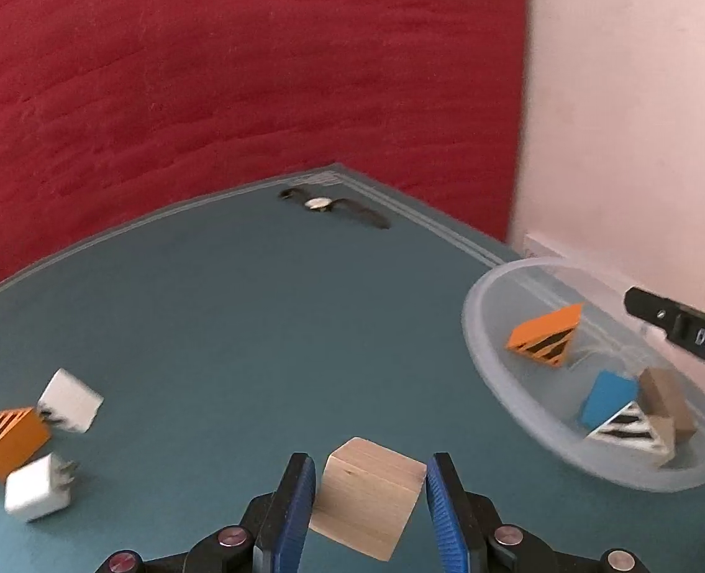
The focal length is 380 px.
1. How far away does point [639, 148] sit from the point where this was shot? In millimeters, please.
591 millimeters.
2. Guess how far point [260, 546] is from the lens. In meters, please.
0.062 meters.
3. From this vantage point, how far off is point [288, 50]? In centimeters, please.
52.5 centimeters.
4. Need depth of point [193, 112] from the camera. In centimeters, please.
50.7 centimeters.
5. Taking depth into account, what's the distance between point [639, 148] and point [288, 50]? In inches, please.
26.8 inches.
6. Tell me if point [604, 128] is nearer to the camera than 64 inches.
Yes.
